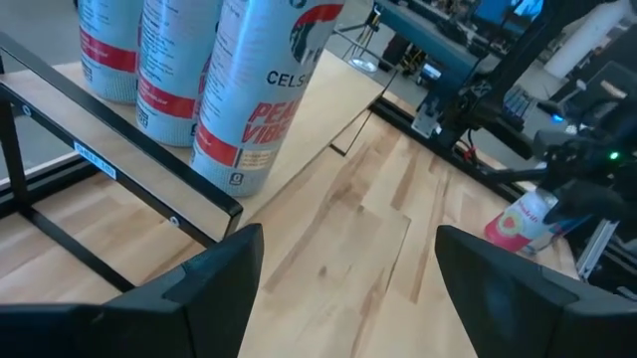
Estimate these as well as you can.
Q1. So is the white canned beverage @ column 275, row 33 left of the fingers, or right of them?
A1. Left

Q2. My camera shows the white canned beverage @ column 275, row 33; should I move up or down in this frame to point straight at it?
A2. Up

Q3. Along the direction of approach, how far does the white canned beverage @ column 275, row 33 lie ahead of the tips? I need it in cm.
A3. 7.0cm

